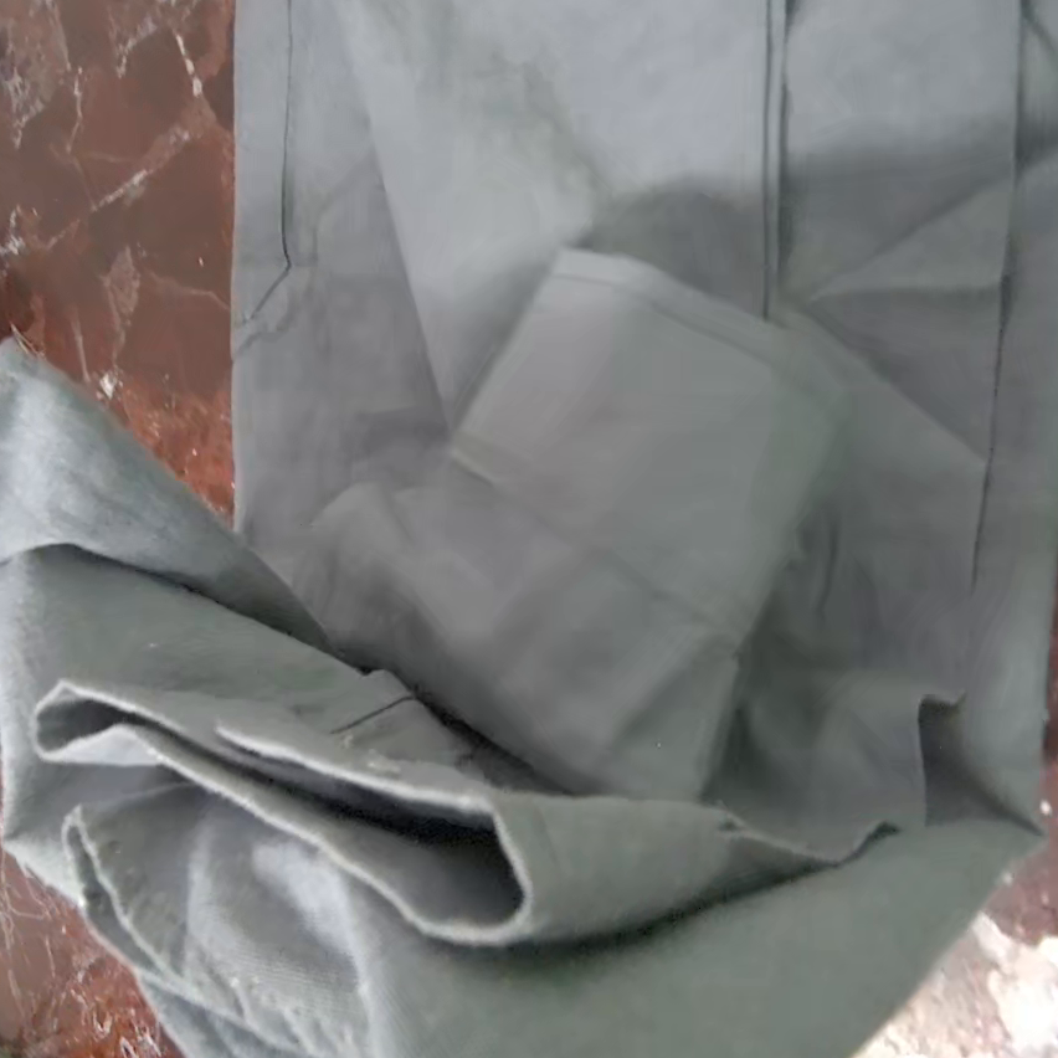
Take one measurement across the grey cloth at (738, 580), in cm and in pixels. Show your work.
True size ≈ 29.8 cm
Edges: (239, 215), (1034, 797)
Apparent size = √((1034 - 239)² + (797 - 215)²) = 985 px
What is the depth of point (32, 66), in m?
0.402
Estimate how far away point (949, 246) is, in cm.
17.4
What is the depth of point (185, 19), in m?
0.331
